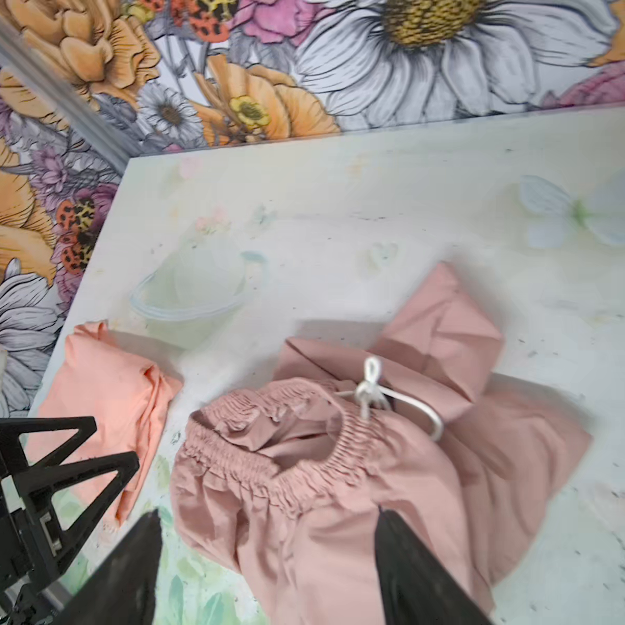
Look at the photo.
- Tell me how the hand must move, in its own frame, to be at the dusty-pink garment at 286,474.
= right: 1.8 cm, then down: 16.2 cm, then forward: 16.4 cm
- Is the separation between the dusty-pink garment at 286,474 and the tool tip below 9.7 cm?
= no
